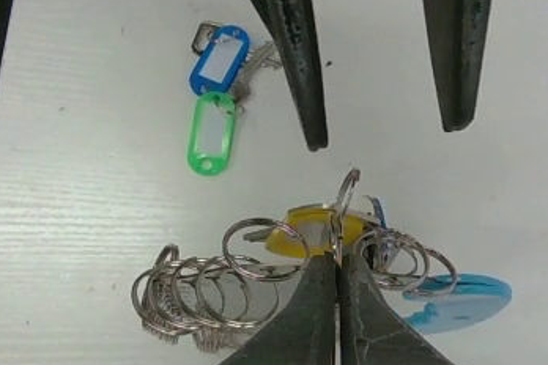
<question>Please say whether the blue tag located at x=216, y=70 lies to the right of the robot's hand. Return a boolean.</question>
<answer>false</answer>
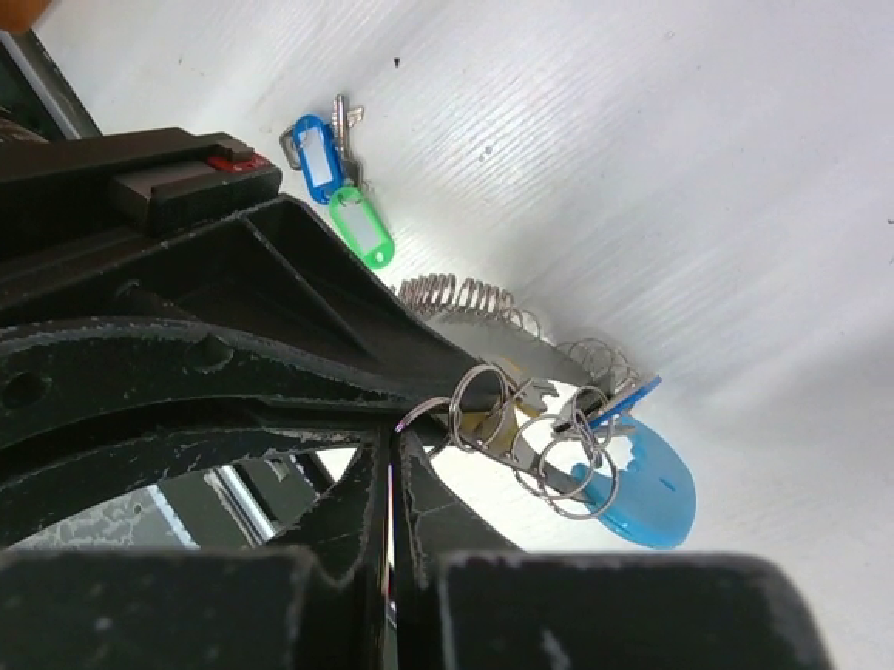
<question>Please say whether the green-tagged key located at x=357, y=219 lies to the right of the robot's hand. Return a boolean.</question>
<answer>false</answer>
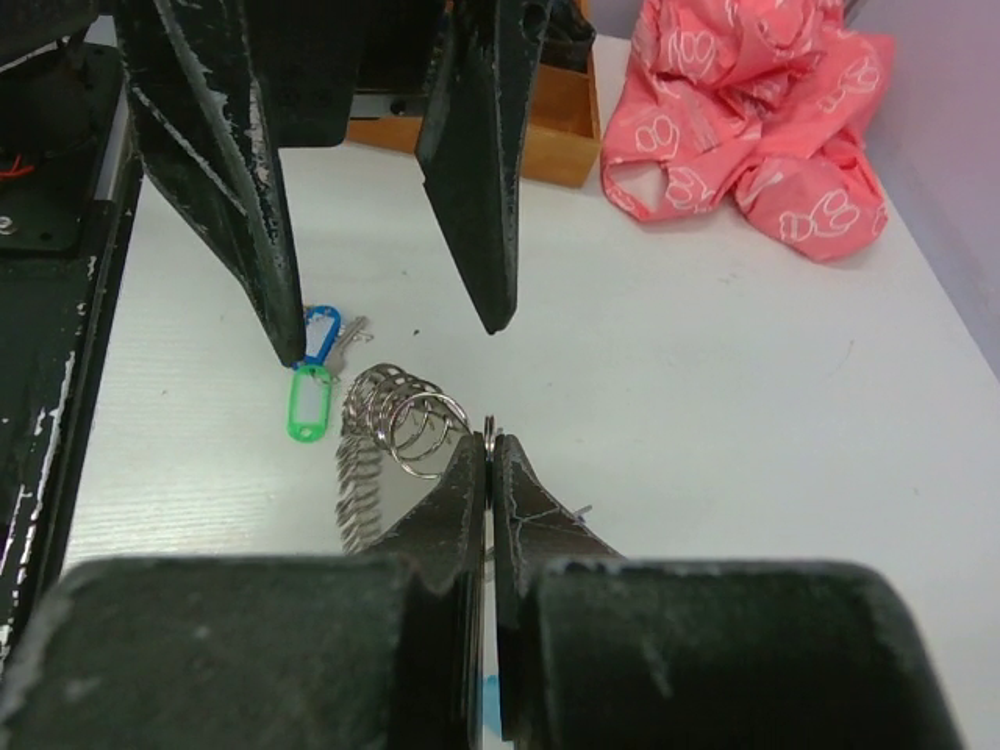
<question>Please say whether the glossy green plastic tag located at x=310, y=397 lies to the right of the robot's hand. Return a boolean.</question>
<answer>false</answer>
